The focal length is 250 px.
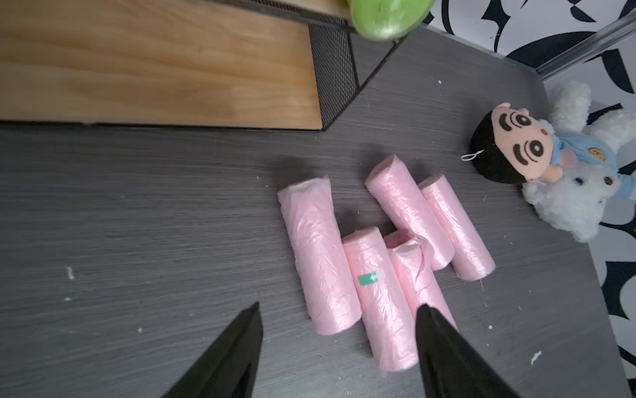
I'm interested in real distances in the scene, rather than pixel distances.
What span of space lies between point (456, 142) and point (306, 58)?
28.9 cm

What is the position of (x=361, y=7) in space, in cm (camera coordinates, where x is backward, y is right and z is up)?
(-12.6, 2.4, 9.6)

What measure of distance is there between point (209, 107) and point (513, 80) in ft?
2.143

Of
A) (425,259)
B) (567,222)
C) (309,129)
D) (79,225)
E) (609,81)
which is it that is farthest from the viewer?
(609,81)

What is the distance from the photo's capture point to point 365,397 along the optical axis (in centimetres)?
27.9

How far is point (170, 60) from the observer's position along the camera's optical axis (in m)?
0.249

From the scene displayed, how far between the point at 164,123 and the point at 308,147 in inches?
5.89

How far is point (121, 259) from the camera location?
0.223m

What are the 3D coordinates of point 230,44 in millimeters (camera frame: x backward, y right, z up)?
(-274, -97, 162)

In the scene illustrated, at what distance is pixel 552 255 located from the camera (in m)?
0.459

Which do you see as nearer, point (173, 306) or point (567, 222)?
point (173, 306)

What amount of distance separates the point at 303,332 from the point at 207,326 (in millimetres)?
93

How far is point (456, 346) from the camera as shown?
6.9 centimetres

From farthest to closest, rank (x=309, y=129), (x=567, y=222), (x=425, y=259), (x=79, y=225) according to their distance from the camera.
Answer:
(x=567, y=222) > (x=309, y=129) > (x=425, y=259) > (x=79, y=225)

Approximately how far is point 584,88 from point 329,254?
2.082 feet

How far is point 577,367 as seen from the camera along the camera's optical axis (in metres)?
0.423

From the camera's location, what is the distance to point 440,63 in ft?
1.445

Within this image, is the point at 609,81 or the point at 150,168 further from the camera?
the point at 609,81

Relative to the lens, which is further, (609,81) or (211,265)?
(609,81)

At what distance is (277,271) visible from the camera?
0.877ft

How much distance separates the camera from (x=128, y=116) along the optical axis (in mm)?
230

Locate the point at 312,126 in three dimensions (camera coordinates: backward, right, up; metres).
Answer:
(-0.298, -0.005, 0.083)

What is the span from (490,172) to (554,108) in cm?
29.3
